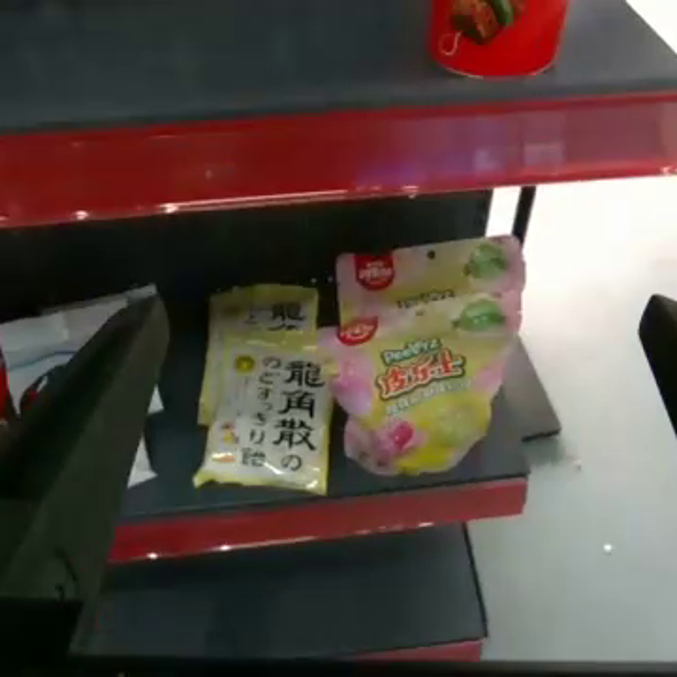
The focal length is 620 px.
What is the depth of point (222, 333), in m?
0.71
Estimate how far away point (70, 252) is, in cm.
73.9
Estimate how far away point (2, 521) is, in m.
0.07
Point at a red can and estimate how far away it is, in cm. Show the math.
Pixel: (495, 36)
Edges: (429, 38), (559, 38)
Apparent size = 559 - 429 = 130 px
Real size ≈ 6.0 cm
Depth = focal length · real size / apparent size = 620 · 6.0 / 130 = 28.6 cm
